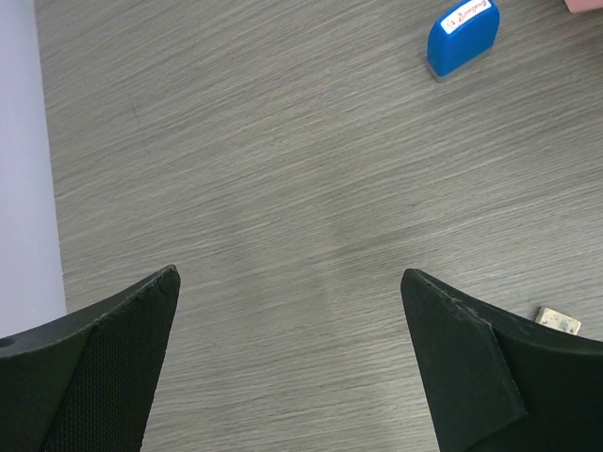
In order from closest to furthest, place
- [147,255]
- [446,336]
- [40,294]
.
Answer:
1. [446,336]
2. [147,255]
3. [40,294]

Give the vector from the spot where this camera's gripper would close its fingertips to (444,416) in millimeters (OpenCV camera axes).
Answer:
(46, 38, -39)

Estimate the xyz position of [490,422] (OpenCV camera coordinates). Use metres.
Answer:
(0.044, 0.045, 0.085)

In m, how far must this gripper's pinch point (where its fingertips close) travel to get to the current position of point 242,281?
0.164

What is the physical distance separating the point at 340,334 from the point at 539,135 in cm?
19.8

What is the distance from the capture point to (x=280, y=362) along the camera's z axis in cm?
28.6

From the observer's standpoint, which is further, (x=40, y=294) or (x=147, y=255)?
(x=40, y=294)

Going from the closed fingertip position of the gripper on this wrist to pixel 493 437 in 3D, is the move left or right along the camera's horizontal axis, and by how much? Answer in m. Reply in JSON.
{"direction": "right", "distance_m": 0.048}

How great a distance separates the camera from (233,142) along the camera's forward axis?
32.6 cm

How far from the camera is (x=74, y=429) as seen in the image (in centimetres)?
7.7

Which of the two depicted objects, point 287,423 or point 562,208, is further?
point 287,423

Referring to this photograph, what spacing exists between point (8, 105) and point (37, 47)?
0.097 meters

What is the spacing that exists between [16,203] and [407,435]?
16.15 inches

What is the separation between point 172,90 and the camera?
0.354 meters

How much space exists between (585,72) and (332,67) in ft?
0.588

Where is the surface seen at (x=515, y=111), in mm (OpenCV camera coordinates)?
(151, -82, 258)

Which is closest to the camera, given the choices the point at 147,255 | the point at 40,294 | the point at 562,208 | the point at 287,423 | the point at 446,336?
the point at 446,336

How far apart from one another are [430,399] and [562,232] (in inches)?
7.19

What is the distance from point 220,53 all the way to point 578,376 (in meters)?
0.360

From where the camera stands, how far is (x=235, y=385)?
29.5 centimetres

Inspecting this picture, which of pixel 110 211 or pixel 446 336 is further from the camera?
pixel 110 211

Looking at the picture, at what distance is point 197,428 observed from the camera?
0.984 feet

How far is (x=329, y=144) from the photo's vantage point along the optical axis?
29.8cm

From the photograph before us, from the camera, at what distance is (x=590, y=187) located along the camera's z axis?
239mm

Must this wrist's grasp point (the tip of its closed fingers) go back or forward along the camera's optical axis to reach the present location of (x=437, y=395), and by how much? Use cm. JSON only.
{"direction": "back", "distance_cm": 3.4}

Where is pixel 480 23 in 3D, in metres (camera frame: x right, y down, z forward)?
(0.111, -0.129, 0.229)

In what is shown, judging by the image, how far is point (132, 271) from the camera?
0.340 meters
